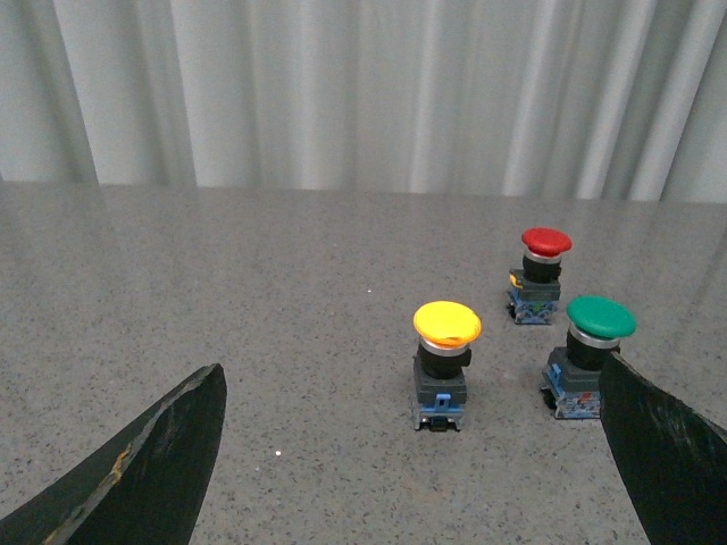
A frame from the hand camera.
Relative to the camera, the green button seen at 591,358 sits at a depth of 10.5 inches.
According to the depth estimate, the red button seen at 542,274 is 14.2 inches from the camera.
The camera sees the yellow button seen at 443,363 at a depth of 10.1 inches.
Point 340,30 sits 23.5 inches from the camera.
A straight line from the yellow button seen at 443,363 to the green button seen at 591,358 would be 3.5 inches long.
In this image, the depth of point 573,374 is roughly 10.8 inches.
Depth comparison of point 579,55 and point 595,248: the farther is point 579,55.
